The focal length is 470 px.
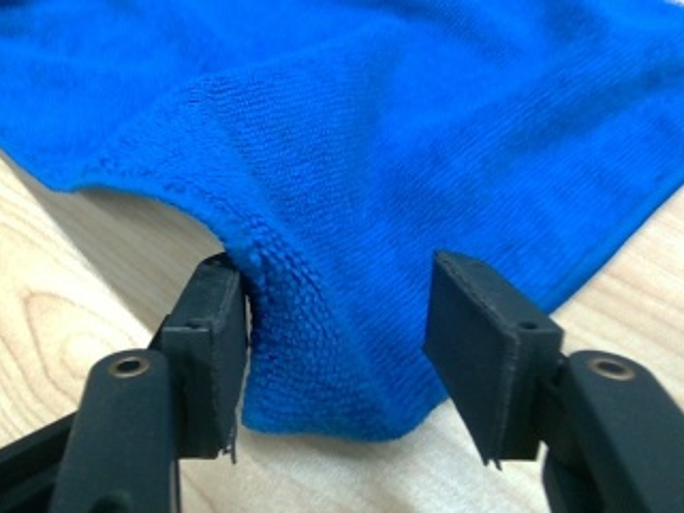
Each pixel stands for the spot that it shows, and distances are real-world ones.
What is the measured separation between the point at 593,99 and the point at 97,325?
0.19m

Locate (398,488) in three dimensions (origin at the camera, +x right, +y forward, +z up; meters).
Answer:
(0.014, 0.119, -0.059)

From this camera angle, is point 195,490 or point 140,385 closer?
point 140,385

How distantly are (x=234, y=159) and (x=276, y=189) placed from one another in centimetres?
1.5

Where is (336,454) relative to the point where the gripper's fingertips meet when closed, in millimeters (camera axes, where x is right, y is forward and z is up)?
(0, 6, -42)

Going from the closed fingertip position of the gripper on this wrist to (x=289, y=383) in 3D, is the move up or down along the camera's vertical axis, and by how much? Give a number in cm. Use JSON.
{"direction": "down", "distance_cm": 1.9}

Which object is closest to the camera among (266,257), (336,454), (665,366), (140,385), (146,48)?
(140,385)

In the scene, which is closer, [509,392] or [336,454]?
[509,392]

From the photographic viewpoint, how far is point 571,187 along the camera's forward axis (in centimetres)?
17.0

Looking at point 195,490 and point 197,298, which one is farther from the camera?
point 195,490

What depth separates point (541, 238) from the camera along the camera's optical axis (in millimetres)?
153

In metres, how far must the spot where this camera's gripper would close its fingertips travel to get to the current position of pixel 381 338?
0.02

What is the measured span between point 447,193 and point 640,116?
0.09 m

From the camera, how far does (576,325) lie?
14.7cm

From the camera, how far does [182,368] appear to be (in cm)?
6.8

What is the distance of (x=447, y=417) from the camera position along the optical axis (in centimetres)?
11.7

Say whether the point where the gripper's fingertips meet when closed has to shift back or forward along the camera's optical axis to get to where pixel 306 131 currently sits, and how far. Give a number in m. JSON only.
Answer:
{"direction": "forward", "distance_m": 0.040}

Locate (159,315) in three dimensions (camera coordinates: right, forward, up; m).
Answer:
(-0.054, 0.133, -0.017)

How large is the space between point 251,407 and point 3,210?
0.375 ft

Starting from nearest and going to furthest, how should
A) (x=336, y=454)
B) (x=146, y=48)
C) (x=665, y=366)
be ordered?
(x=336, y=454) < (x=665, y=366) < (x=146, y=48)

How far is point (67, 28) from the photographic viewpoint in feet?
0.60

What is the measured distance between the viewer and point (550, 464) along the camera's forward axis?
68 millimetres

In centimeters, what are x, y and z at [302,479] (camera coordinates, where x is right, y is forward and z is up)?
(-1.0, 11.6, -5.6)

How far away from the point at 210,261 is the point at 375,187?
0.08 metres

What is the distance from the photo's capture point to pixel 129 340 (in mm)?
127

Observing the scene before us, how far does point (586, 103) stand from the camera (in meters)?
0.19

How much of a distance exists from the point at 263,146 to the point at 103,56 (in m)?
0.10
